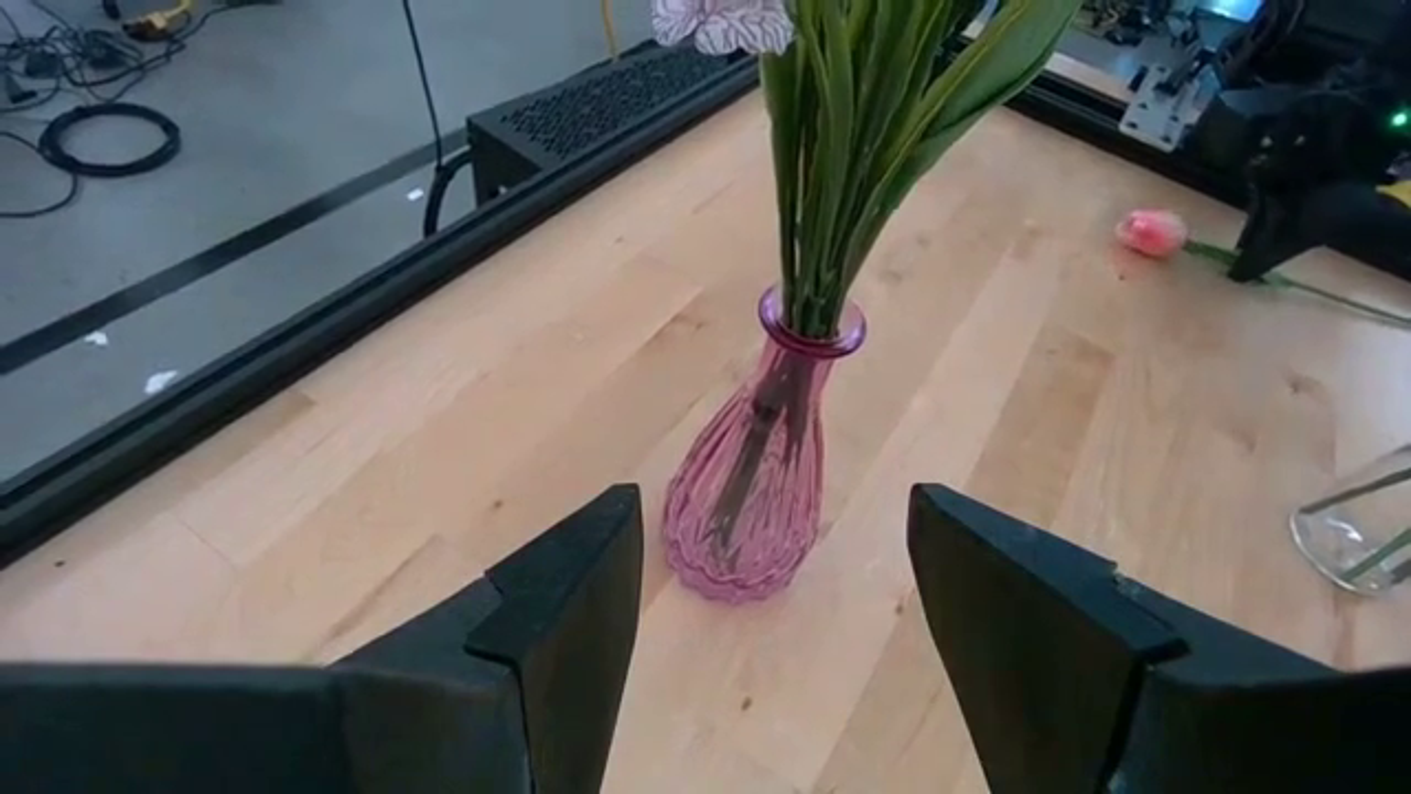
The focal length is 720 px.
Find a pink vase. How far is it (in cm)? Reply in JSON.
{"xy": [761, 473], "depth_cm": 27.6}
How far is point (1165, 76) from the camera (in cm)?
71.3
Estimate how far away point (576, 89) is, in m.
1.096
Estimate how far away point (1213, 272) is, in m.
0.560
